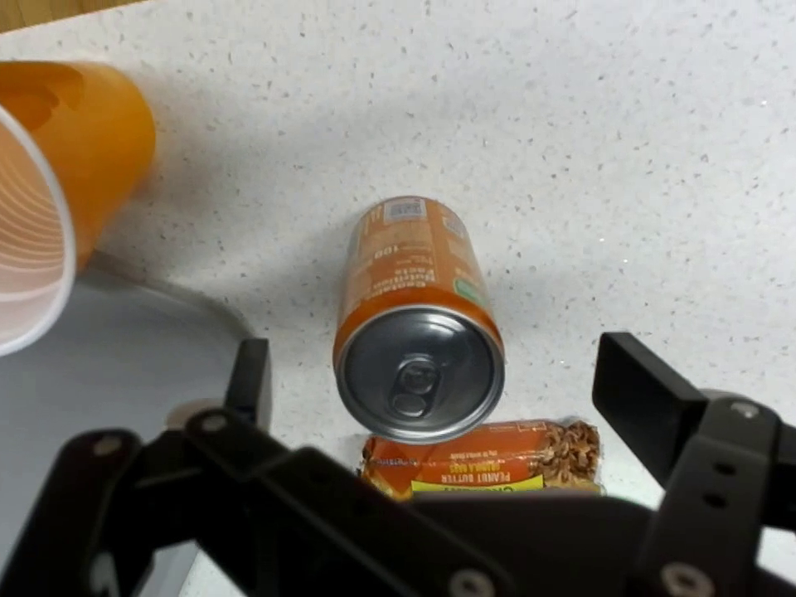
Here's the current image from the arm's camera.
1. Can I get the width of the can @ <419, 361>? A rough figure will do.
5cm.
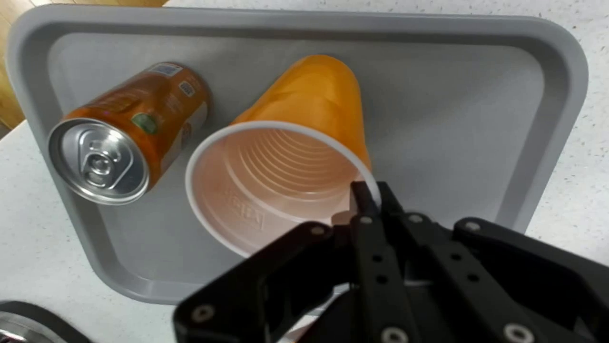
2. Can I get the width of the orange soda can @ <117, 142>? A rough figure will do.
6cm.
